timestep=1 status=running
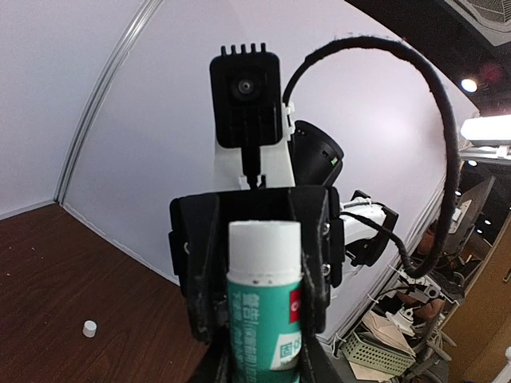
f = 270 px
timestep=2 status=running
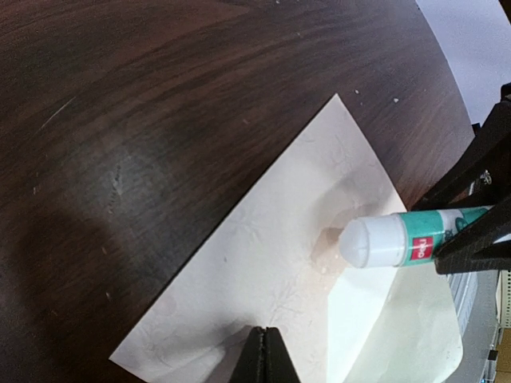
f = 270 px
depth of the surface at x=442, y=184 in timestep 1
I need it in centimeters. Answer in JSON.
{"estimate_cm": 68.1}
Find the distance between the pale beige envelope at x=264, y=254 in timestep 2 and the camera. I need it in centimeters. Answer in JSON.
{"estimate_cm": 10.2}
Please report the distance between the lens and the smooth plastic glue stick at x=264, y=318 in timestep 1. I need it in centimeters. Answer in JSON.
{"estimate_cm": 6.6}
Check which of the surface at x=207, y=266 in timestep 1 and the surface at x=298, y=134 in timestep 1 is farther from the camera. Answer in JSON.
{"estimate": "surface at x=298, y=134 in timestep 1"}
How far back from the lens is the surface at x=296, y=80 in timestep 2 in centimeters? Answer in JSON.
{"estimate_cm": 12.6}
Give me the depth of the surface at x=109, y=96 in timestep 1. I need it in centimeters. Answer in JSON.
{"estimate_cm": 66.7}
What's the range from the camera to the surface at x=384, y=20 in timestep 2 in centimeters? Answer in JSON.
{"estimate_cm": 22.2}
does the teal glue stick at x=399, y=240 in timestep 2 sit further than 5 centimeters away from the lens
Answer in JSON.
{"estimate": true}
